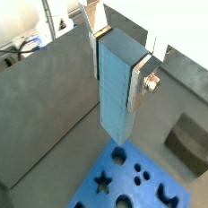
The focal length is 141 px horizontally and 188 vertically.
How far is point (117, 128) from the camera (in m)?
0.167
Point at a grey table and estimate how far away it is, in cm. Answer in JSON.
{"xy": [50, 112], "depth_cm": 42.5}
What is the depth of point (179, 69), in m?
0.610
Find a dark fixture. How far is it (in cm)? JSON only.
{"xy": [191, 142], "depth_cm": 45.0}
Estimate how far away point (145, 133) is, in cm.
46.9
